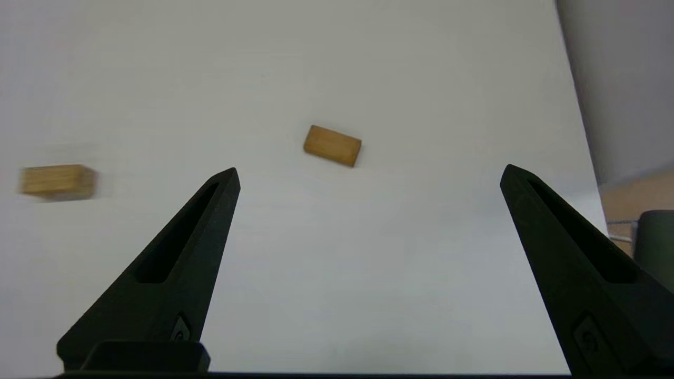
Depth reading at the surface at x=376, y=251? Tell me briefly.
About 37.0 cm.
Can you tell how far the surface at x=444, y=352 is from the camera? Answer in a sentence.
The depth is 34.5 cm.
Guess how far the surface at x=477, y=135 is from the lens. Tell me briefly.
Around 40.4 cm.
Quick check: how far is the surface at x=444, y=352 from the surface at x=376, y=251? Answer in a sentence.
I get 12.2 cm.
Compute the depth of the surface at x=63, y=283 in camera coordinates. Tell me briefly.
Approximately 36.3 cm.
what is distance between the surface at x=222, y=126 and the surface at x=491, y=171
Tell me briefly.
Roughly 32.1 cm in a straight line.
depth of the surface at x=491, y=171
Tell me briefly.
39.3 cm or so.
